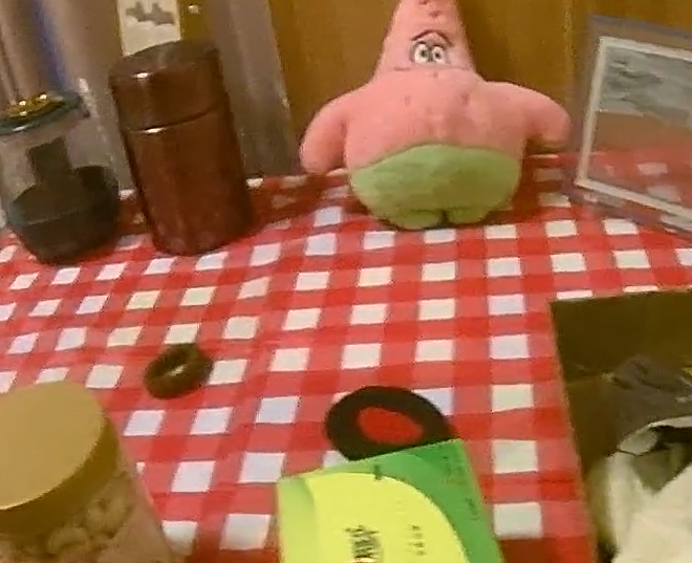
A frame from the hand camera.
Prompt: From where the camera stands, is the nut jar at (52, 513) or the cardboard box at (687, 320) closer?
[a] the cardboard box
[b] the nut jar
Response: [b]

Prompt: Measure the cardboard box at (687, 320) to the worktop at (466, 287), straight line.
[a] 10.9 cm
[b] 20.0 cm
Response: [b]

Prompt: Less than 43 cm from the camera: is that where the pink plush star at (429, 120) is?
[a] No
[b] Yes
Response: [a]

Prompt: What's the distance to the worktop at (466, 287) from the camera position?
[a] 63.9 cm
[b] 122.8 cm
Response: [a]

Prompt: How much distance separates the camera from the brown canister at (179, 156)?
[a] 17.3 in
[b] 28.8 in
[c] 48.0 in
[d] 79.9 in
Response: [b]

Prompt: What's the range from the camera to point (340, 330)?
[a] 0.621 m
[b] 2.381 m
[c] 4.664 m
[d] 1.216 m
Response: [a]

